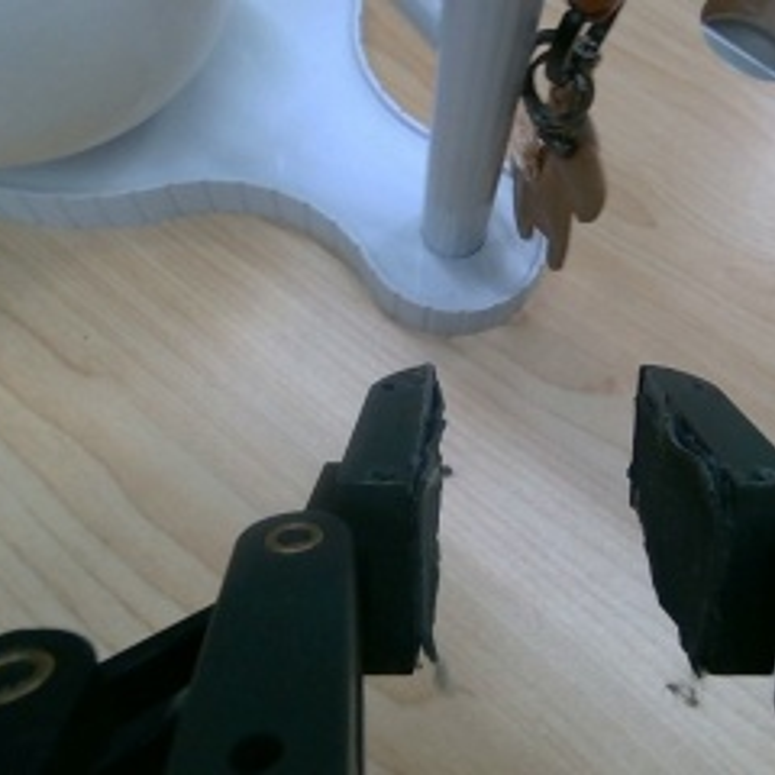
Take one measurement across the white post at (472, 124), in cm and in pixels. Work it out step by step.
Real size ≈ 1.7 cm
Edges: (434, 117), (507, 131)
Size in the image = √((507 - 434)² + (131 - 117)²) = 74 px
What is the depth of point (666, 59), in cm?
26.3
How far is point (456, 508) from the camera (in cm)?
19.7
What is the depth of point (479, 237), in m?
0.203
